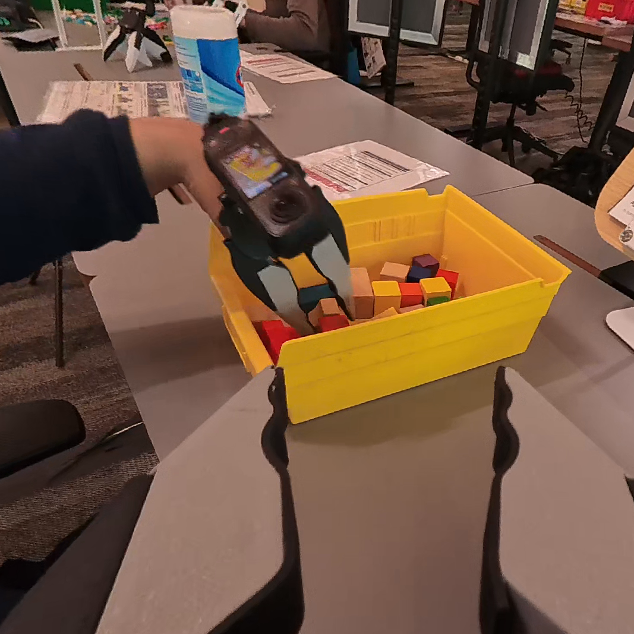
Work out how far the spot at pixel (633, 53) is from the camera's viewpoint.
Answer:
198.7 cm
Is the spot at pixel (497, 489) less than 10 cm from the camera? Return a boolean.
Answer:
True
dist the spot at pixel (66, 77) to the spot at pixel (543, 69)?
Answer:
244.8 cm
